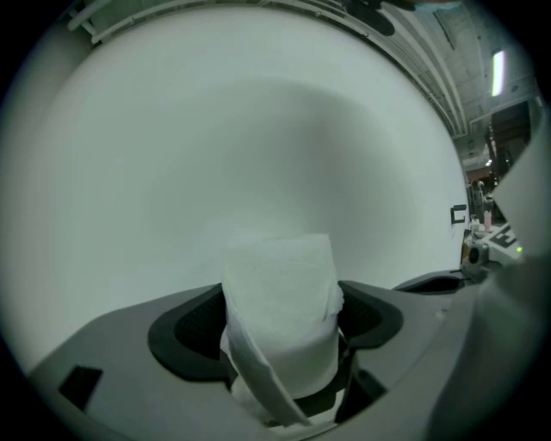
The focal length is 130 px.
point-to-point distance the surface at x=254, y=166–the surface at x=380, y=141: 0.28 m
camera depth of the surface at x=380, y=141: 0.21 m
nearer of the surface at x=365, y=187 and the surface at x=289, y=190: the surface at x=289, y=190
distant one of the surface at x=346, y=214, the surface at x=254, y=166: the surface at x=346, y=214
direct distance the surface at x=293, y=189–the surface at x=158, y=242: 0.17 m
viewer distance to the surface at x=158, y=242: 0.11 m
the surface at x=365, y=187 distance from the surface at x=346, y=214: 0.07 m
